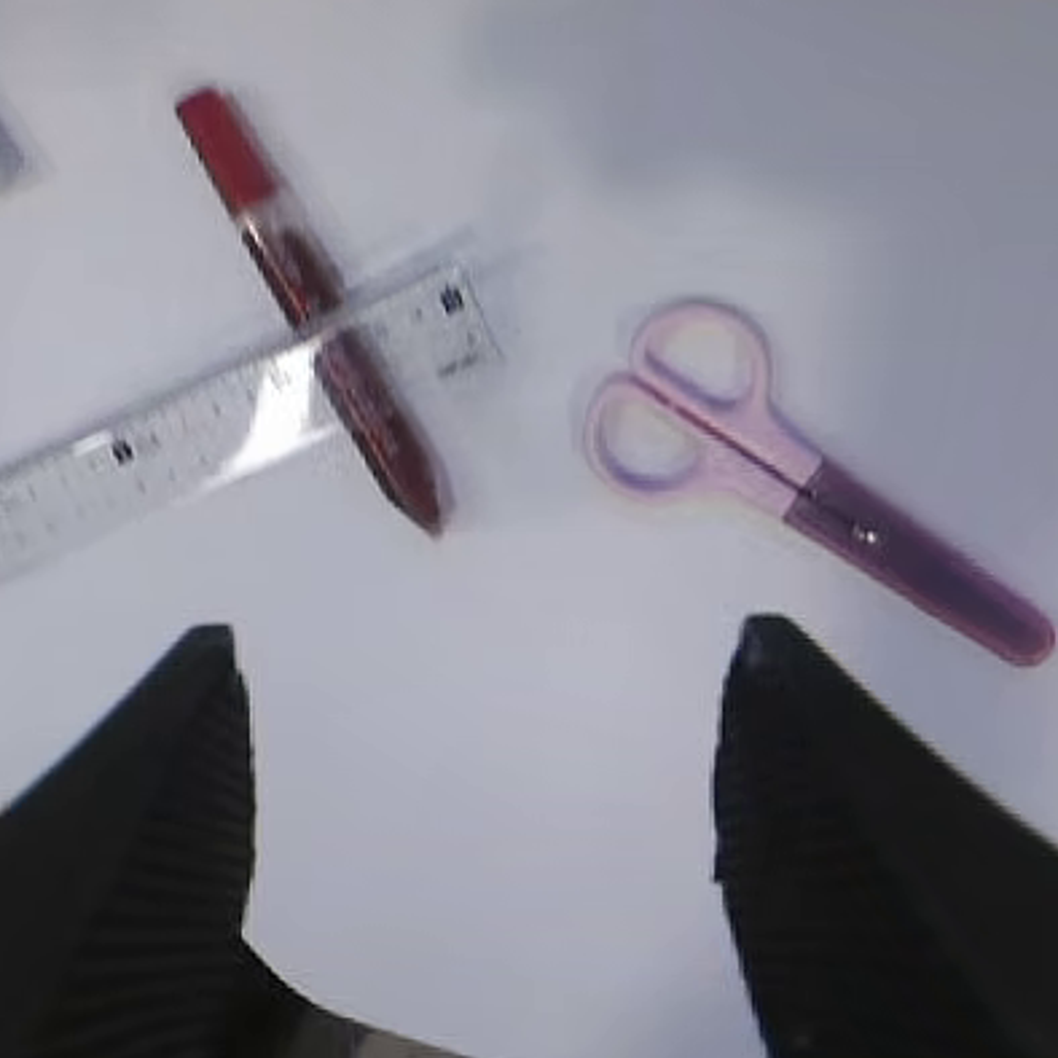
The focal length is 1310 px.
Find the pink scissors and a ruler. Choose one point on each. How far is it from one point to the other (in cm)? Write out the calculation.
Pink scissors: at (742, 452), depth ≈ 32.3 cm
Ruler: at (234, 420), depth ≈ 34.1 cm
Difference across the image ≈ 12.8 cm
Depth difference = 34.1 - 32.3 = 1.8 cm
Straight-line distance = √(difference across the image² + depth difference²) = √(12.8² + 1.8²) = 12.9 cm
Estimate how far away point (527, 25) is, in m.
0.328
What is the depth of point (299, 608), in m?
0.348
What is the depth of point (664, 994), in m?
0.339
